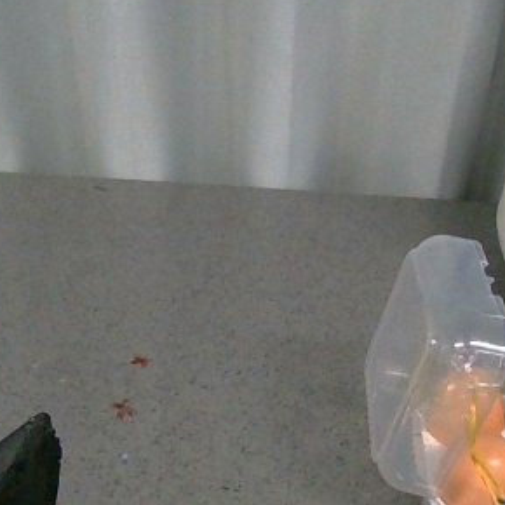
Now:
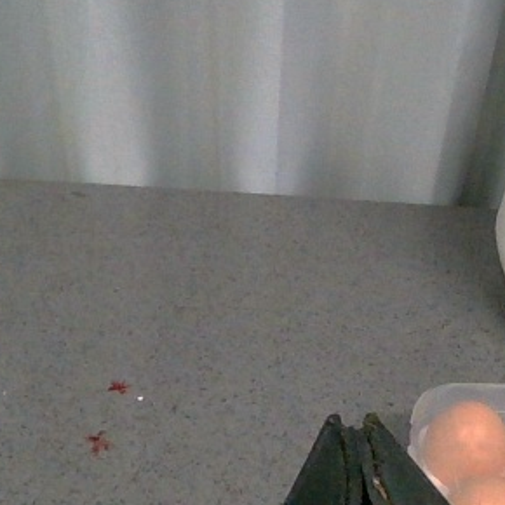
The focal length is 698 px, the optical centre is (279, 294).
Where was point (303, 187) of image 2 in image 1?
[314, 182]
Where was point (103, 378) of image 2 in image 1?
[126, 353]
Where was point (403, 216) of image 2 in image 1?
[409, 210]
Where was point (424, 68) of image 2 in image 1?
[428, 68]
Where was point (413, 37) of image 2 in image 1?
[418, 38]
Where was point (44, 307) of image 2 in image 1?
[70, 289]
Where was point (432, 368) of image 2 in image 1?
hidden
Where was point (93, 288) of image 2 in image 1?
[115, 273]
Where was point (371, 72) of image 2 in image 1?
[379, 71]
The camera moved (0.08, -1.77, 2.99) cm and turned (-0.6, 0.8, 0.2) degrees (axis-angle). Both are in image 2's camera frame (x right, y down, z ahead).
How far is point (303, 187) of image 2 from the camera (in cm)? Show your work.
Same point in image 1: (314, 182)
Lens distortion: small
Without the rotation = (314, 182) rotated by (0.6, -0.8, -0.2) degrees = (304, 174)
Parallax in y = 174 − 187 = -13 px
Pixels from centre = 174 − 294 = -120 px
Depth = (focal length × move down − pixels from centre × move ahead) / parallax = (698 × (-1.77) − (-120) × 2.99) / (-13) = (-1235.46 − (-358.8)) / (-13) = -876.66 / (-13) = 67.4 cm
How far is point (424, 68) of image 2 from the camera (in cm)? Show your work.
Same point in image 1: (428, 68)
Lens distortion: small
Without the rotation = (428, 68) rotated by (0.6, -0.8, -0.2) degrees = (418, 60)
Parallax in y = 60 − 68 = -8 px, too small to triangulate
Estimated depth ≈ 61.2 cm
